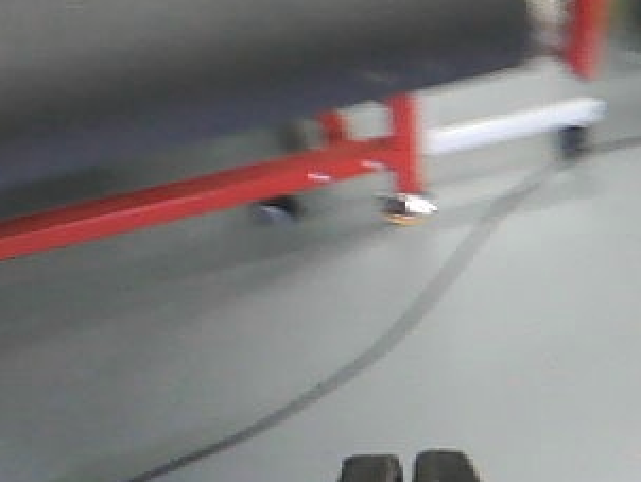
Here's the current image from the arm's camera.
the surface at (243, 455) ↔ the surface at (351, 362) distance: 0.6 feet.
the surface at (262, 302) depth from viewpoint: 4.5 feet.
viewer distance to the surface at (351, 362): 4.2 feet.
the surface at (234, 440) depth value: 4.1 feet.
